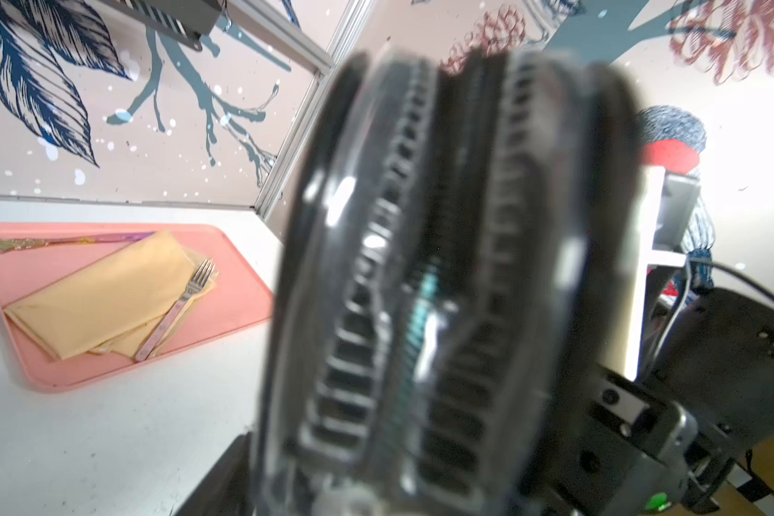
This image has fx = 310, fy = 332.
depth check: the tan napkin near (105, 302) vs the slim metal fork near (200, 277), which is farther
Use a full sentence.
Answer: From the camera's viewpoint, the farther of the tan napkin near (105, 302) and the slim metal fork near (200, 277) is the slim metal fork.
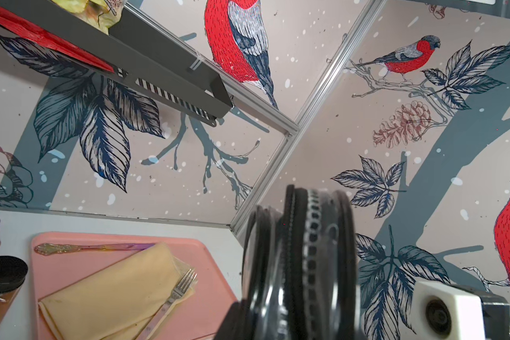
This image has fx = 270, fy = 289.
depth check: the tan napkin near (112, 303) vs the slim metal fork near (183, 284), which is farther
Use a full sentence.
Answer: From the camera's viewpoint, the farther of the tan napkin near (112, 303) and the slim metal fork near (183, 284) is the slim metal fork.
